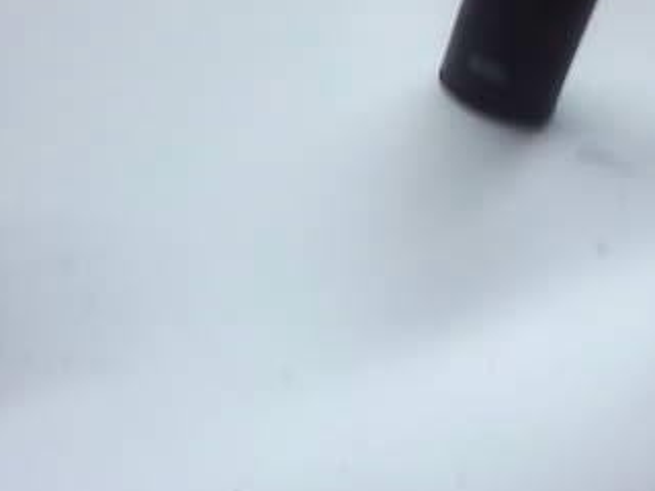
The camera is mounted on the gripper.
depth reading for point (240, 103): 422 mm
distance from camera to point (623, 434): 312 mm
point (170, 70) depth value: 429 mm
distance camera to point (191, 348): 302 mm
